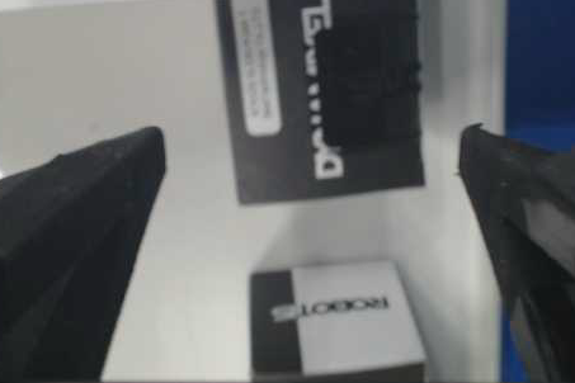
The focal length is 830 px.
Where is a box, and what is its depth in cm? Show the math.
Location: (337, 324)
Endpoints: (251, 322), (414, 322)
Apparent size = 414 - 251 = 163 px
True size ≈ 4.8 cm
Distance = focal length × true size / apparent size = 830 × 4.8 / 163 = 24.4 cm
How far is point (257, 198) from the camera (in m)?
0.20
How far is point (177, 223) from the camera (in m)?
0.26
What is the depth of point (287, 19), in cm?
18.7
